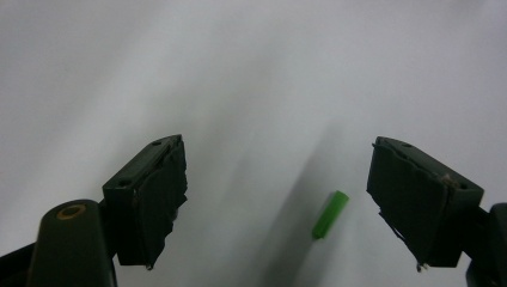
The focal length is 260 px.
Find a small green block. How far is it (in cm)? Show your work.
Pixel: (338, 200)
Edges: (314, 238), (342, 194)
Apparent size = sqrt((342 - 314)^2 + (238 - 194)^2) = 52 px
Real size ≈ 2.6 cm
Distance from the camera = focal length * real size / apparent size = 260 * 2.6 / 52 = 13.0 cm
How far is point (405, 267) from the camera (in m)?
0.125
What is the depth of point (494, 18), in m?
0.155
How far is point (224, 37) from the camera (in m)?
0.154
